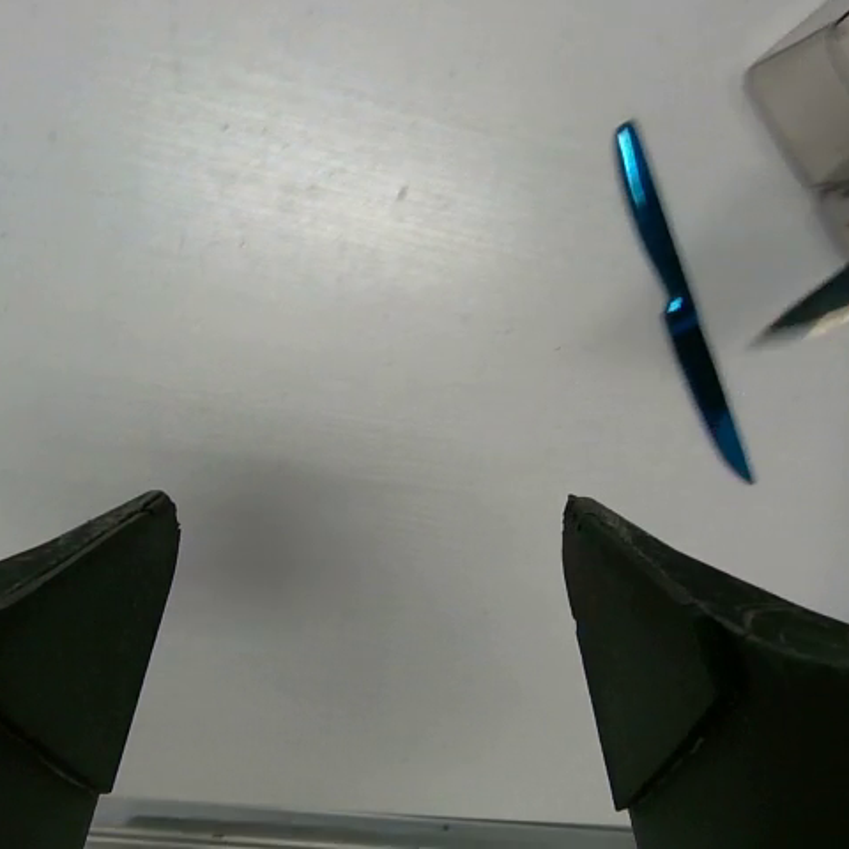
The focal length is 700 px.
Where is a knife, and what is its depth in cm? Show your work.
Position in the image: (681, 319)
Endpoints: (619, 129), (732, 469)
Apparent size = √((732 − 619)² + (469 − 129)²) = 358 px
Real size ≈ 20.1 cm
Distance from the camera = focal length × real size / apparent size = 700 × 20.1 / 358 = 39.3 cm
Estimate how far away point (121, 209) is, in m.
0.333
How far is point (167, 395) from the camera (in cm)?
35.1
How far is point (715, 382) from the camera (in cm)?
39.1
